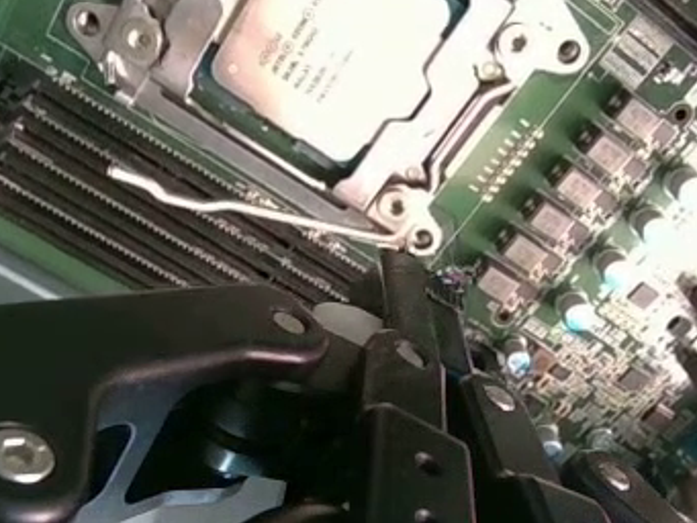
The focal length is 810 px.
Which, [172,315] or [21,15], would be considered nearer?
[172,315]

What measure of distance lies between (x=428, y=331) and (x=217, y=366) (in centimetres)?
4.5

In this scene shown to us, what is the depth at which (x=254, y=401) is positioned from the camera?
0.107 metres

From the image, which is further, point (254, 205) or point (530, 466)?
point (254, 205)

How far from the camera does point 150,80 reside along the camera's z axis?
7.54 inches

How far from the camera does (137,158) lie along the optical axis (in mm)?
200

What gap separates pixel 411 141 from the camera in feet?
0.632

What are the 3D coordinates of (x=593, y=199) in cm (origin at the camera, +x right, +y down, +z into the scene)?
(6.0, -1.5, 19.9)

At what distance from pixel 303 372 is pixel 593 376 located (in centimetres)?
14.2

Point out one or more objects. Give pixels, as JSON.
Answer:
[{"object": "thin wire lever", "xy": [248, 207]}]

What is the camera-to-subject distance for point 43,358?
0.275 ft

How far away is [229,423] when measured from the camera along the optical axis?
0.107m

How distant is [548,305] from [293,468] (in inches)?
4.96

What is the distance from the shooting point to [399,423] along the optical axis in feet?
0.318

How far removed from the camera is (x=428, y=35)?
0.600 feet

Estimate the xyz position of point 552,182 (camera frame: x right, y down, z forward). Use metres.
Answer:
(0.050, -0.019, 0.200)

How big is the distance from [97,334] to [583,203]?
0.457 feet

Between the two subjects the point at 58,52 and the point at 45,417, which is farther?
the point at 58,52
